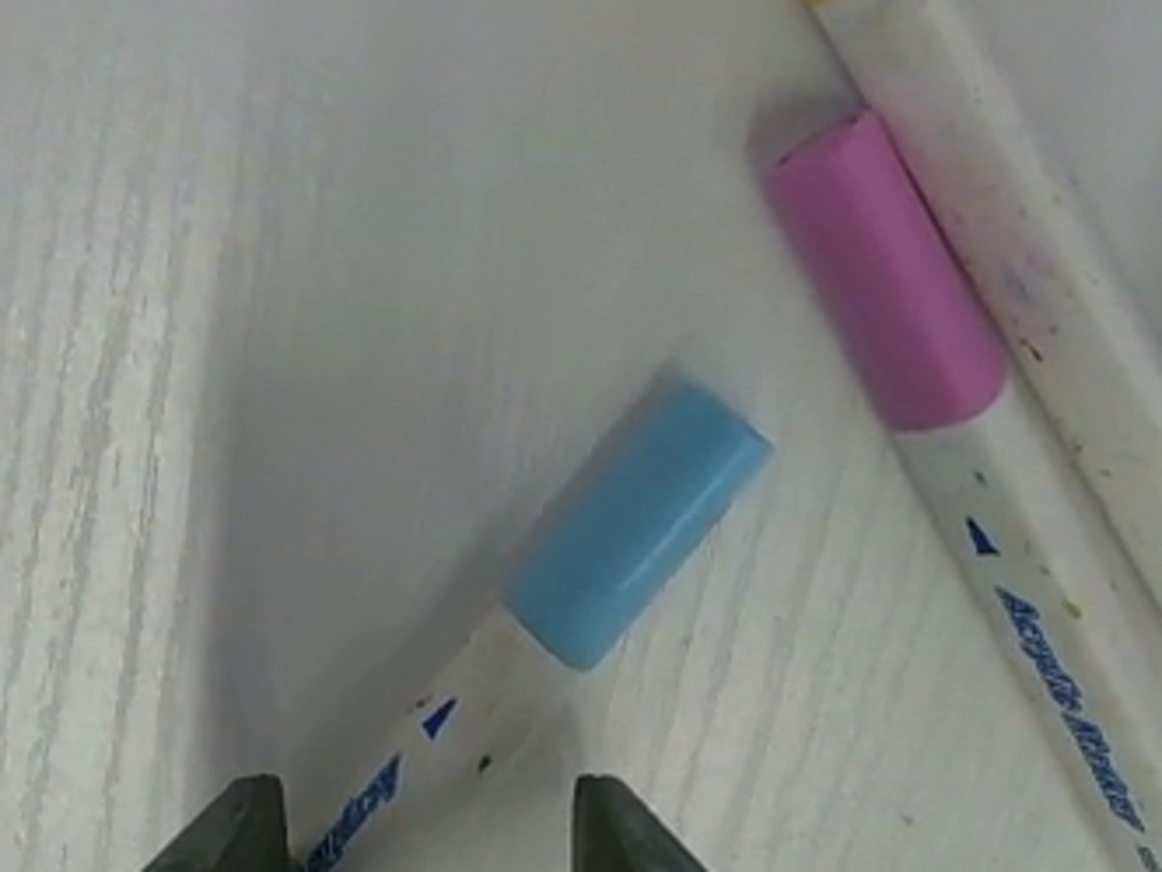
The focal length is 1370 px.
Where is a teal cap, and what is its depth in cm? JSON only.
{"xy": [670, 481], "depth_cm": 13.6}
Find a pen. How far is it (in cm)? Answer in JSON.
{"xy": [1009, 509], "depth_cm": 13.8}
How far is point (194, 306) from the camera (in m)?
0.137
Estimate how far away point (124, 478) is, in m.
0.142
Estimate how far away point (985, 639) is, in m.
0.151
